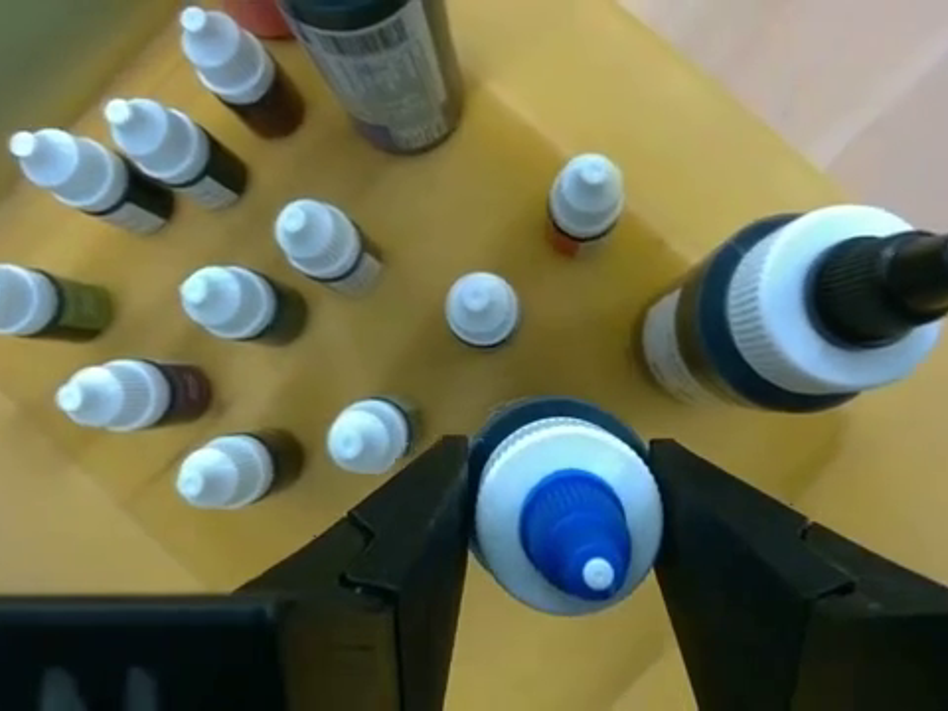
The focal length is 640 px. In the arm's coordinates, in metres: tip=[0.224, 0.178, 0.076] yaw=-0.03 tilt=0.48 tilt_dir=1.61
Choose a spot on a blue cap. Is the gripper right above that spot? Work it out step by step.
Blue cap: pixel (565, 518)
Spot straight below the gripper: (569, 472)
Gap right in the image ≈ -0.002 m
Gap up in the image ≈ -0.004 m
Image right, in the arm's axes = (cos(yaw), sin(yaw)) = (cos(-0.03), sin(-0.03)) = (1.000, -0.030)
Image up, in the arm's axes = (-sin(yaw), cos(yaw)) = (0.030, 1.000)
Move = gap right · image right + gap up · image up = -0.002 · (1.000, -0.030) + (-0.004) · (0.030, 1.000) = (-0.002, -0.004) m
Target = tip + move = (0.224, 0.178) + (-0.002, -0.004) = (0.222, 0.174) m
Distance to move = √((-0.002)² + (-0.004)²) = 0.004 m
Lined up (within 0.02 m)? 0.004 < 0.02, so yes
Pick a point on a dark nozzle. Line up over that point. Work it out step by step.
Dark nozzle: pixel (873, 289)
Spot straight below the gripper: (569, 472)
Gap right in the image ≈ 0.037 m
Gap up in the image ≈ 0.024 m
Image right, in the arm's axes = (cos(yaw), sin(yaw)) = (cos(-0.03), sin(-0.03)) = (1.000, -0.030)
Image up, in the arm's axes = (-sin(yaw), cos(yaw)) = (0.030, 1.000)
Move = gap right · image right + gap up · image up = 0.037 · (1.000, -0.030) + 0.024 · (0.030, 1.000) = (0.038, 0.023) m
Target = tip + move = (0.224, 0.178) + (0.038, 0.023) = (0.262, 0.201) m
Distance to move = √(0.038² + 0.023²) = 0.044 m
Lined up already (within 0.02 m)? 0.044 ≥ 0.02, so no
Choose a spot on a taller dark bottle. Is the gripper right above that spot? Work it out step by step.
Taller dark bottle: pixel (378, 70)
Spot straight below the gripper: (569, 472)
Gap right in the image ≈ -0.040 m
Gap up in the image ≈ 0.086 m
Image right, in the arm's axes = (cos(yaw), sin(yaw)) = (cos(-0.03), sin(-0.03)) = (1.000, -0.030)
Image up, in the arm's axes = (-sin(yaw), cos(yaw)) = (0.030, 1.000)
Move = gap right · image right + gap up · image up = -0.040 · (1.000, -0.030) + 0.086 · (0.030, 1.000) = (-0.037, 0.087) m
Target = tip + move = (0.224, 0.178) + (-0.037, 0.087) = (0.187, 0.265) m
Distance to move = √((-0.037)² + 0.087²) = 0.095 m
Lined up (within 0.02 m)? 0.095 ≥ 0.02, so no
